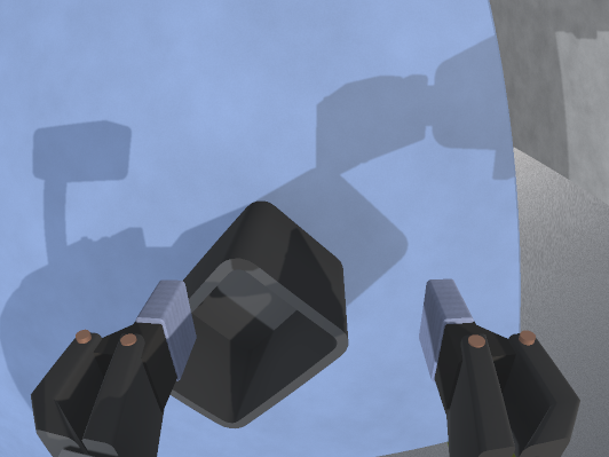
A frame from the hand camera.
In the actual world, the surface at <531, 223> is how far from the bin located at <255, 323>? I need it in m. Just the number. 1.211
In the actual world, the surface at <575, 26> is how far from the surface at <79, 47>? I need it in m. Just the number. 0.712
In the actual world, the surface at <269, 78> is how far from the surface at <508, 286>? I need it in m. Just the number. 0.195
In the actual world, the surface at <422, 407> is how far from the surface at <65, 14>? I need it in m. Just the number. 0.364
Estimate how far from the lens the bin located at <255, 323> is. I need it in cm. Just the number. 25.7
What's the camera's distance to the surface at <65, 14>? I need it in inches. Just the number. 7.2
